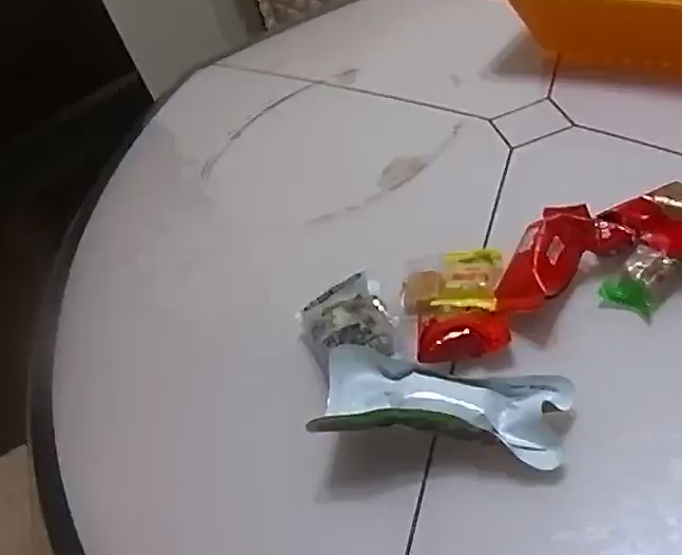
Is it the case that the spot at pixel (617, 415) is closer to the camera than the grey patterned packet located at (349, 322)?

yes

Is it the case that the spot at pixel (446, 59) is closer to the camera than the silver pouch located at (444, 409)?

no

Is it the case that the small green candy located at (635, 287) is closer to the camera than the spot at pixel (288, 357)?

yes

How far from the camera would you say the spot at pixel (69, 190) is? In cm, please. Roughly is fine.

Approximately 267 centimetres.

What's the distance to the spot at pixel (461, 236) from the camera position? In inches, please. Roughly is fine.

Maybe 18 inches.

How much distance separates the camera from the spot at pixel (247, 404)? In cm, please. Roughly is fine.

43 centimetres, roughly.

